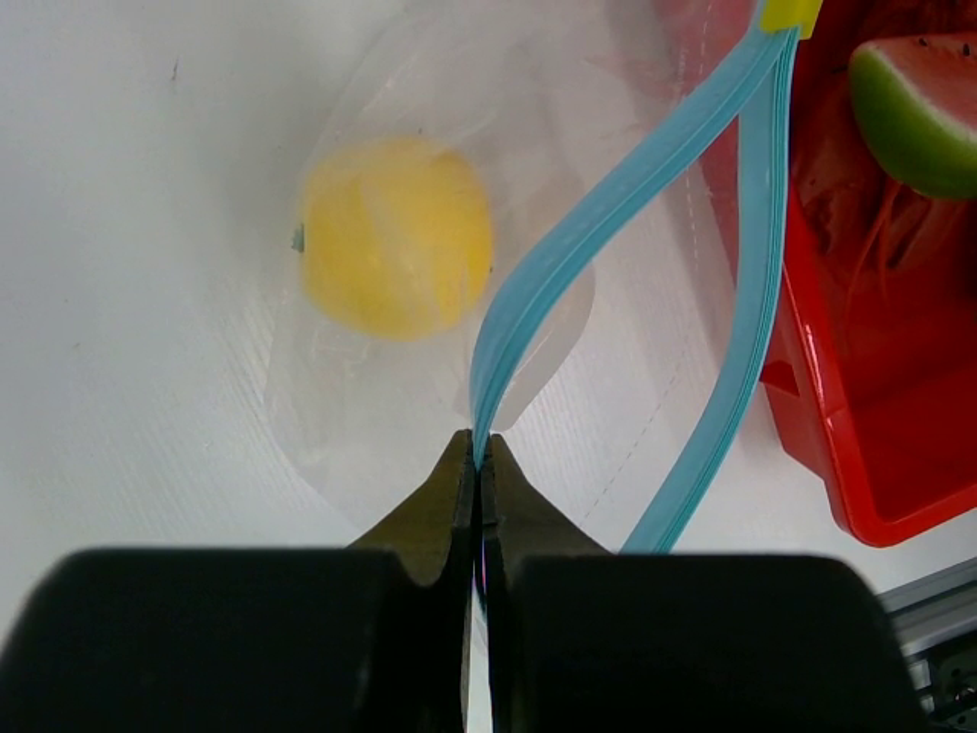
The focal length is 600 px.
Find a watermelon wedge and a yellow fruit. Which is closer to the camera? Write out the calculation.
Watermelon wedge: at (913, 83), depth ≈ 21.8 cm
Yellow fruit: at (394, 209), depth ≈ 25.6 cm
Comparison: 21.8 < 25.6
Closer: watermelon wedge
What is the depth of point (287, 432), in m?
0.296
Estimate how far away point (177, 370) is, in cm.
28.2
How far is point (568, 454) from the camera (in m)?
0.319
